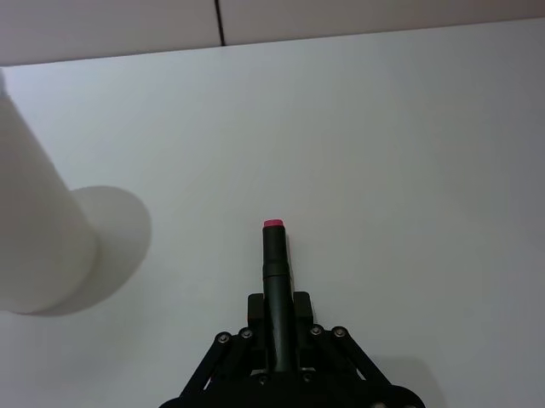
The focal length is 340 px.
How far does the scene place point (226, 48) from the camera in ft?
1.12

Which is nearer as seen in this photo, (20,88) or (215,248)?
(215,248)

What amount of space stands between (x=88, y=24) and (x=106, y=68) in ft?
0.13

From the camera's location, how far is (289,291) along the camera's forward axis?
0.17 meters

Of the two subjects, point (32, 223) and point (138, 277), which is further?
point (138, 277)

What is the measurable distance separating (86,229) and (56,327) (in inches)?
2.26

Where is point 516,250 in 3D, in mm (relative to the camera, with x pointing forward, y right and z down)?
(208, 154, 29)

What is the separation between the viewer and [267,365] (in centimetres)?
14.6

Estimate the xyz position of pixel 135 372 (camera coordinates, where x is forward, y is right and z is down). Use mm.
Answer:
(173, -71, 88)

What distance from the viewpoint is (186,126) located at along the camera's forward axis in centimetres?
27.9

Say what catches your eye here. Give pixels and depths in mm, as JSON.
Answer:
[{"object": "black pink-tipped pen", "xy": [274, 254], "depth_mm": 180}]

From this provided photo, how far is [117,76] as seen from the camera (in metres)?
0.33

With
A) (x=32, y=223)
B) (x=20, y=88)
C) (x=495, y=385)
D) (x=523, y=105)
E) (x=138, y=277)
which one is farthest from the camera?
(x=20, y=88)

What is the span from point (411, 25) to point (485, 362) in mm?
323

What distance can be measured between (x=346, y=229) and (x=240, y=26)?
23.5 centimetres

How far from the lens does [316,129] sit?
0.28 metres

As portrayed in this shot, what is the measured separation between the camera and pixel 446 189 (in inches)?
9.36

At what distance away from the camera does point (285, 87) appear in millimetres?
309
